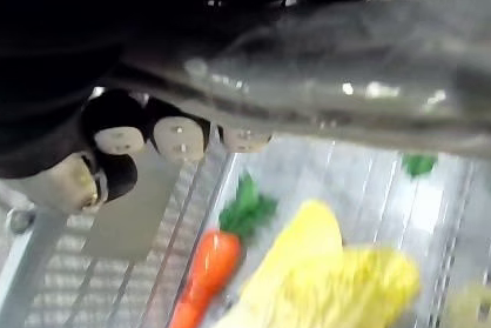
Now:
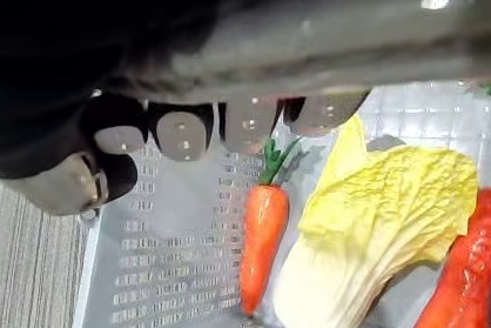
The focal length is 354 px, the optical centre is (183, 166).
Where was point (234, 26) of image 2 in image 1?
moved
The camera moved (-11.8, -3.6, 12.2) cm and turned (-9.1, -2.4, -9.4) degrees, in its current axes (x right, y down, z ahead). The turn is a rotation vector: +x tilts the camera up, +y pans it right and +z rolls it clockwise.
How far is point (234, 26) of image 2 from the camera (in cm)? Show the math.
Same point in image 1: it moved, so can't triangulate
Estimated depth: about 6.0 cm
